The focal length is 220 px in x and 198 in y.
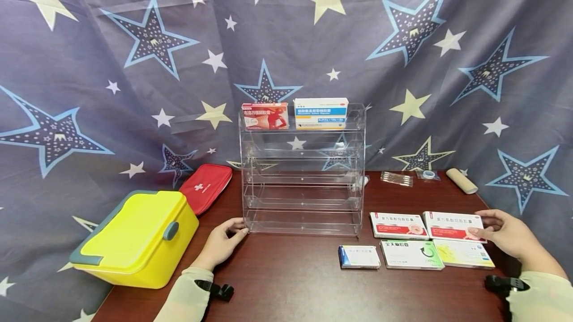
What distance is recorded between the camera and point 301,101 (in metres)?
0.520

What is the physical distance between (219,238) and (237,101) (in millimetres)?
438

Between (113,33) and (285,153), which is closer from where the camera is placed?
(113,33)

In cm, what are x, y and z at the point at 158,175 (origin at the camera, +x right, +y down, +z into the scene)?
(-41.5, 5.0, 67.2)

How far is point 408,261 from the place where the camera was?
20.10 inches

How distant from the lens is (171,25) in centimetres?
52.8

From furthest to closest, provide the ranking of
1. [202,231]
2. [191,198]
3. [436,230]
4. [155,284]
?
[191,198] → [202,231] → [436,230] → [155,284]

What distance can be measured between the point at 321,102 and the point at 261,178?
1.366 ft

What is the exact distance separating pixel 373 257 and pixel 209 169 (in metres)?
0.621

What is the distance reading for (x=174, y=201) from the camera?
0.545m

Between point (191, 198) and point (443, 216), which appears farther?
point (191, 198)

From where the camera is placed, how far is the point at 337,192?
74.4 cm

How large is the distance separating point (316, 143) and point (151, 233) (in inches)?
20.48

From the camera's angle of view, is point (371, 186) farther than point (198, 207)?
Yes

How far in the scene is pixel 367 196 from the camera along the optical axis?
0.717m

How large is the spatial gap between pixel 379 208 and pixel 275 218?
0.314 meters

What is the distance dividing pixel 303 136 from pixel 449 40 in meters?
0.449

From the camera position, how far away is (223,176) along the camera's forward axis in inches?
30.41

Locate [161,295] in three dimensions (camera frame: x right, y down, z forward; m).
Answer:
(-0.312, 0.358, 0.517)

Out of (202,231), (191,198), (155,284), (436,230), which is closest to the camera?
(155,284)

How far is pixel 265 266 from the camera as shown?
541 mm

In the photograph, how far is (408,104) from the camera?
0.626 m

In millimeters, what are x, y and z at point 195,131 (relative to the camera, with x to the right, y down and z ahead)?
(-327, -112, 733)
